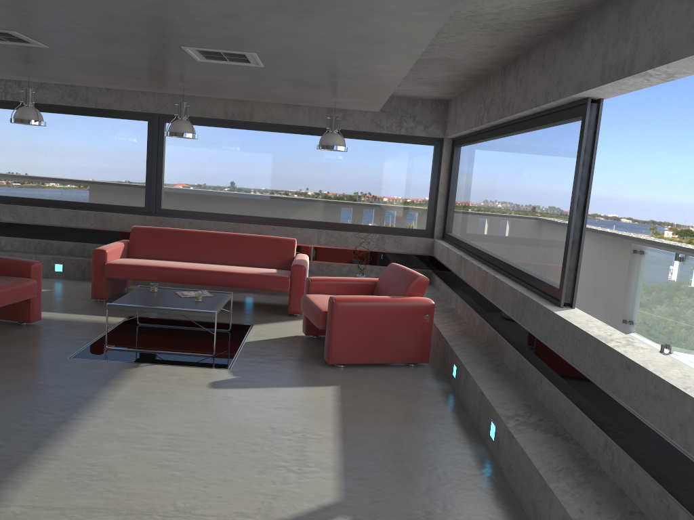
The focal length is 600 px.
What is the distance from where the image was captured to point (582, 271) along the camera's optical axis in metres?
9.24

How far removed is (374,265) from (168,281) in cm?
313

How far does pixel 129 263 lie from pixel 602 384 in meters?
5.68

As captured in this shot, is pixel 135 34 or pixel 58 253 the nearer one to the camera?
pixel 135 34

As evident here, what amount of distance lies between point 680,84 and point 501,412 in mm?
17009

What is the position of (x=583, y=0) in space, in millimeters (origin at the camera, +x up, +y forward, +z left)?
(1628, 3764, -1479)

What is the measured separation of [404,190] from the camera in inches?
356

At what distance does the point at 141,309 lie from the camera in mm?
5558

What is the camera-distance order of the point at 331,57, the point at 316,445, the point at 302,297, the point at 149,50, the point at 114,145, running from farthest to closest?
the point at 114,145 → the point at 302,297 → the point at 149,50 → the point at 331,57 → the point at 316,445

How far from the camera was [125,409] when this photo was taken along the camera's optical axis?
429cm

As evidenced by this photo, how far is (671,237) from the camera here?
17.8 metres

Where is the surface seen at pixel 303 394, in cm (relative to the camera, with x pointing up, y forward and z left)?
(-109, 489, 36)

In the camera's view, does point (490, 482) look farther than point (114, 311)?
No

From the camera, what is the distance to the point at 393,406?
4784 millimetres

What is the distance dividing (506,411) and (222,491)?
6.33 ft

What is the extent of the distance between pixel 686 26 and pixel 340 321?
11.7ft

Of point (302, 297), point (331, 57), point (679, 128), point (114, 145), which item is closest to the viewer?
point (331, 57)

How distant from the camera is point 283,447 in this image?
392 cm

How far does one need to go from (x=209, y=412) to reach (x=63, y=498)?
52.6 inches

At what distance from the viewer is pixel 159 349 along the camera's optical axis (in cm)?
574

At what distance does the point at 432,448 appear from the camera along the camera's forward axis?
408 centimetres

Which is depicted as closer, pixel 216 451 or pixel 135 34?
pixel 216 451

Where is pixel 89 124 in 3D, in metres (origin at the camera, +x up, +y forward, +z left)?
(1.98, 8.79, 3.76)
